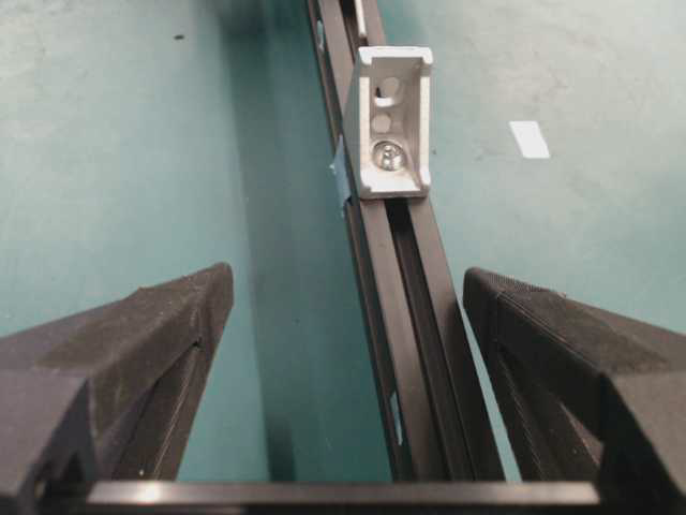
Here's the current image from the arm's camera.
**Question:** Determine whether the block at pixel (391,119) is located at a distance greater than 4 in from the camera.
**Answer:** yes

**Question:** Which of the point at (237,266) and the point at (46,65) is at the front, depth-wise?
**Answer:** point at (237,266)

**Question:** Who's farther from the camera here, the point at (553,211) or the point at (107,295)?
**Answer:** point at (553,211)

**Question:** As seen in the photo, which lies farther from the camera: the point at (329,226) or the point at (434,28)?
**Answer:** point at (434,28)

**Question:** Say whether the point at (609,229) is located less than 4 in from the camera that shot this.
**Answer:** no

